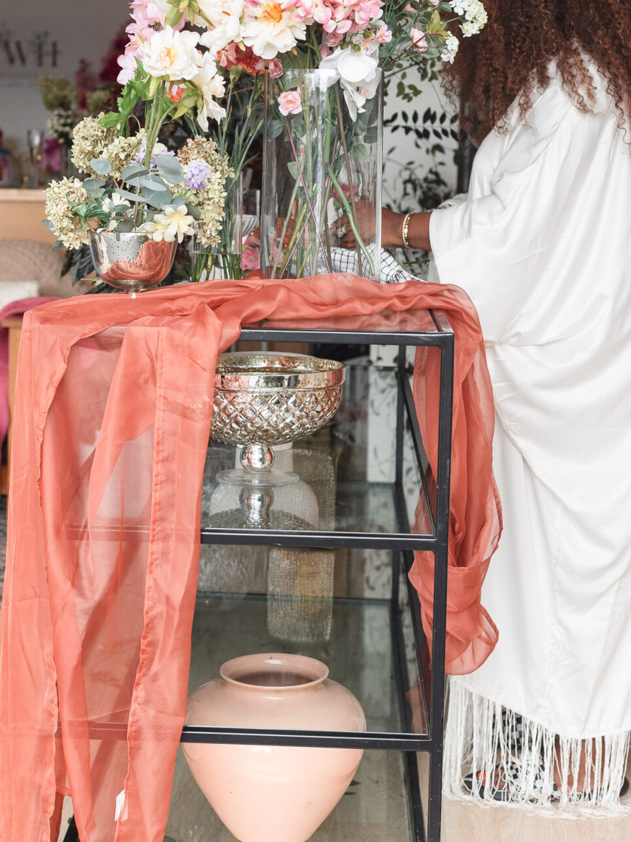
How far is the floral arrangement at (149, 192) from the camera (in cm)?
184.6
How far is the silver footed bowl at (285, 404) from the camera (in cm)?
183.2
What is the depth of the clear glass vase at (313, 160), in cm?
196.0
